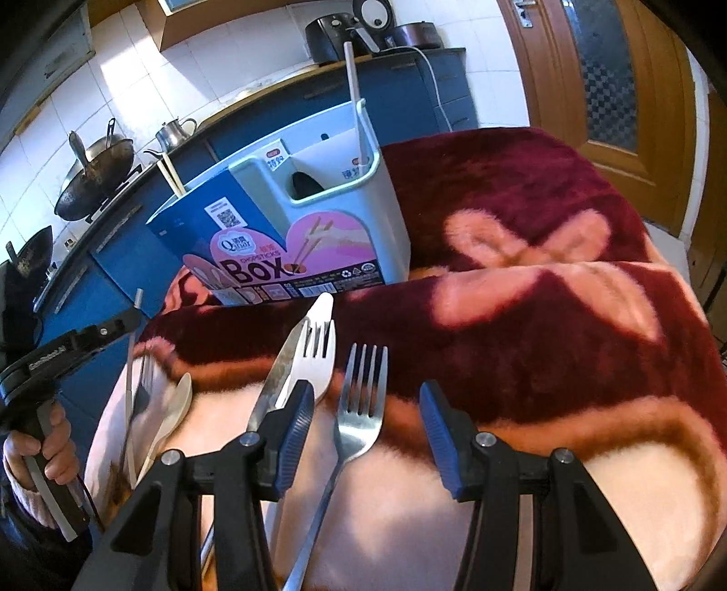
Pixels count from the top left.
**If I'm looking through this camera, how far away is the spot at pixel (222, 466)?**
6.2 centimetres

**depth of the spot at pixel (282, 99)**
54.5 centimetres

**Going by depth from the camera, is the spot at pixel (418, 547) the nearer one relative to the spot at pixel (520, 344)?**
yes

